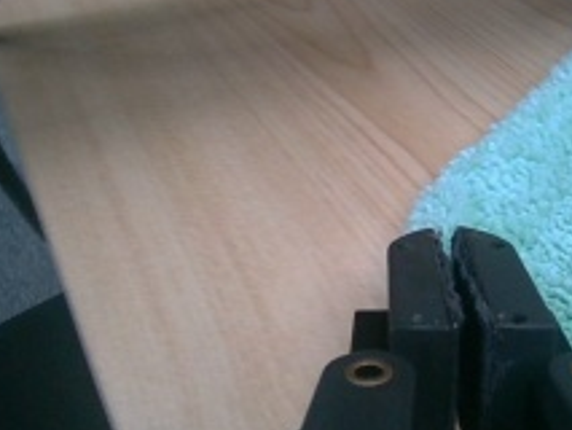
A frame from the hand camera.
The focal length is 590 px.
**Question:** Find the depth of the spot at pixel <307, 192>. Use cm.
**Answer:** Around 15.0 cm.

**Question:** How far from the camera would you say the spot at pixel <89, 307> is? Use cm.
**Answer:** Around 14.6 cm.

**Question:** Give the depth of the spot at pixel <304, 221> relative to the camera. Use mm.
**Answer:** Around 144 mm.

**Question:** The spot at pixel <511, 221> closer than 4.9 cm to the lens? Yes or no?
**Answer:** No.

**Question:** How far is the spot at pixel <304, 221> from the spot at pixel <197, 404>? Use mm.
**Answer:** Around 48 mm.

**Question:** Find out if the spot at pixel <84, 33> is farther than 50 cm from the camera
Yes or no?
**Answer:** No.

